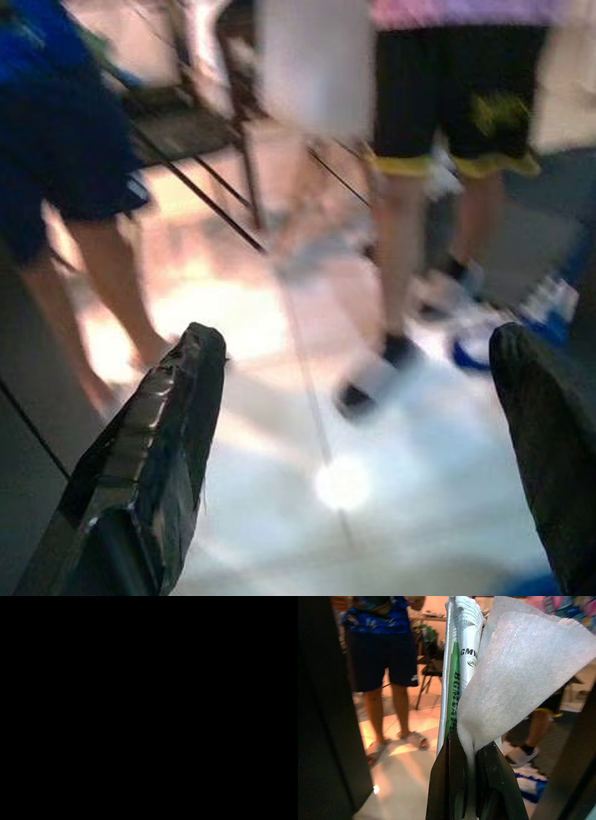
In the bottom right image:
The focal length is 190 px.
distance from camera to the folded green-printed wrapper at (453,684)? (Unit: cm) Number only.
11.2

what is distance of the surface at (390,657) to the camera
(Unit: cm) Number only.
95.1

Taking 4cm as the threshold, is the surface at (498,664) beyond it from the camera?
Yes

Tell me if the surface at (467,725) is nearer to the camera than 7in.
Yes

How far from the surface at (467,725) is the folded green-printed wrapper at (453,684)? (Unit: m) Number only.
0.044

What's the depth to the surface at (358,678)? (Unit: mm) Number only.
916

